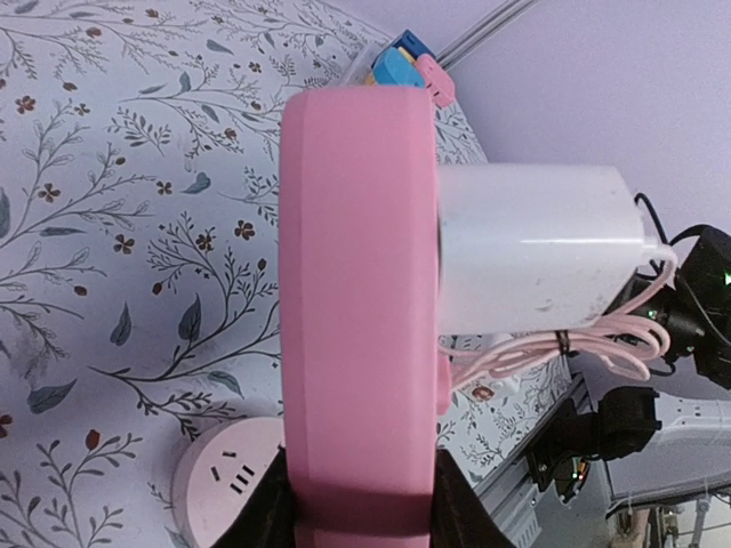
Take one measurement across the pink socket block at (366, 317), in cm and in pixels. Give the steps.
Real size ≈ 2.8 cm
Opposite edges: (281, 317), (435, 317)
Size in the image = 435 - 281 = 154 px
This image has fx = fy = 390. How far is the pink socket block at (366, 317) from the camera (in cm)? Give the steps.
Distance = focal length × real size / size in the image = 390 × 2.8 / 154 = 7.1 cm
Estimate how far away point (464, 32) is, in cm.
73.3
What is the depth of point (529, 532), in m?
0.363
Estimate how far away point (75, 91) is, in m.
0.216
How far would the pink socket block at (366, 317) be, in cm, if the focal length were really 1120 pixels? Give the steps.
Distance = focal length × real size / size in the image = 1120 × 2.8 / 154 = 20.4 cm
